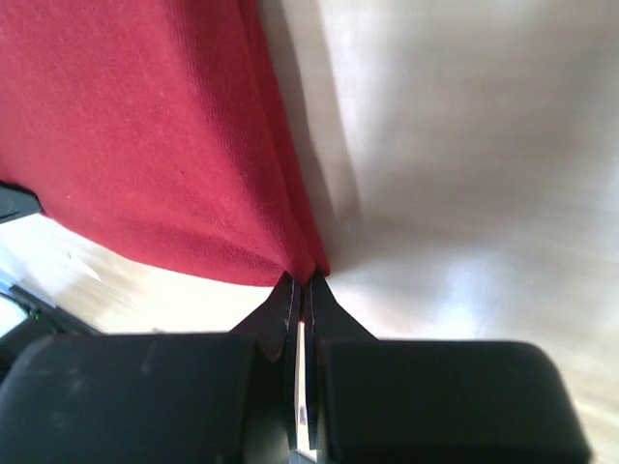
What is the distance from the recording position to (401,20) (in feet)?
0.28

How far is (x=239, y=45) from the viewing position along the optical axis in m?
0.10

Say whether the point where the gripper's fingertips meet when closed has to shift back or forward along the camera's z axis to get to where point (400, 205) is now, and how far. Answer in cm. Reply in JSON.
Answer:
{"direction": "back", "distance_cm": 3.4}

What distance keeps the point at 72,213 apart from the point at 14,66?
8.5 centimetres

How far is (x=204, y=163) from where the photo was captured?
0.13 metres

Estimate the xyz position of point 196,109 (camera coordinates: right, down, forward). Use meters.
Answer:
(-0.035, -0.038, 0.116)

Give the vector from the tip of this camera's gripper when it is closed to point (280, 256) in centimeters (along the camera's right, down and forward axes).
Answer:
(-0.8, -0.9, -1.5)

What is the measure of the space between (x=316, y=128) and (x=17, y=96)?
159mm

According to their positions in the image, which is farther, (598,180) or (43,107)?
(43,107)

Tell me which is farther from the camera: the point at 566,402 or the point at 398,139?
the point at 398,139

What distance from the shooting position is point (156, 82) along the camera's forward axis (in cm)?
12.5

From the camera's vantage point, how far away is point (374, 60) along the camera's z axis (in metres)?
0.09

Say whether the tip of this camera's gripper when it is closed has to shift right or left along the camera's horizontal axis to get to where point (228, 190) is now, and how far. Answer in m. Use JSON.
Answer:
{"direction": "left", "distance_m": 0.026}

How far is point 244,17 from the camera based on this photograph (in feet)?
0.33

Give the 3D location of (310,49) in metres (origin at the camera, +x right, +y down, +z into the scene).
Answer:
(0.000, -0.048, 0.100)

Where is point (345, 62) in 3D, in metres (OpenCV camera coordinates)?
(0.009, -0.044, 0.097)

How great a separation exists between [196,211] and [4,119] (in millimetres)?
137

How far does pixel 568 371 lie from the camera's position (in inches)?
4.74

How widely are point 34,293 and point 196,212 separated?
53.7 cm

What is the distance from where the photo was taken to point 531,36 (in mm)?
74

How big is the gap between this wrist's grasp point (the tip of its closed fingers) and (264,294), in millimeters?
50

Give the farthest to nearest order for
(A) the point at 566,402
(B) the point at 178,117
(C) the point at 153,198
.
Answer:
(C) the point at 153,198 → (B) the point at 178,117 → (A) the point at 566,402

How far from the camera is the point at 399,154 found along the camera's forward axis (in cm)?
10.5

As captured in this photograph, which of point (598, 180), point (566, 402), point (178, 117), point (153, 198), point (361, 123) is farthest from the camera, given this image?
point (153, 198)

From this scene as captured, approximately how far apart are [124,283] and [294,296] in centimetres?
23.8

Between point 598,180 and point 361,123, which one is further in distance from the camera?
point 361,123

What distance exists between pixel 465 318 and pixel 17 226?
415mm
